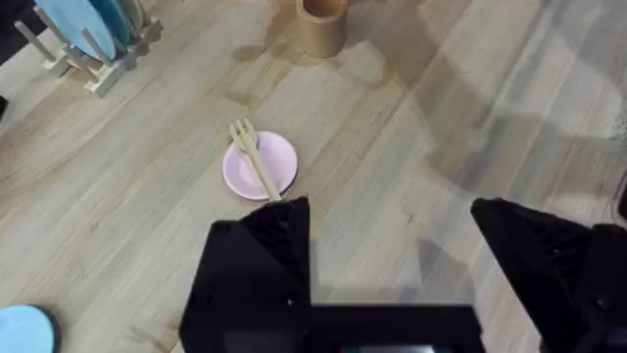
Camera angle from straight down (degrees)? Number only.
23

